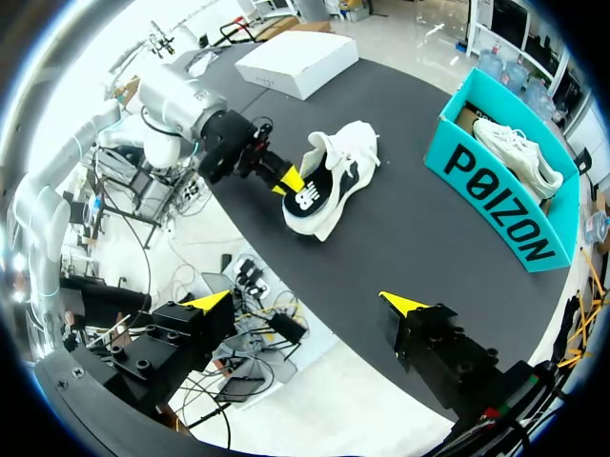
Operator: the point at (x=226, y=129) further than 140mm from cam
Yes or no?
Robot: Yes.
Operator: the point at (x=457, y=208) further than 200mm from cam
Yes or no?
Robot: Yes.
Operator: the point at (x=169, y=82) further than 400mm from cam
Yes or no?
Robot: No.
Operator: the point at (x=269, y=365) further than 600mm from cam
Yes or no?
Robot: Yes.
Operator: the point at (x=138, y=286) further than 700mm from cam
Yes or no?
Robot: Yes.
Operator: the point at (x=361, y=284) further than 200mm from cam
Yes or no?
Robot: Yes.
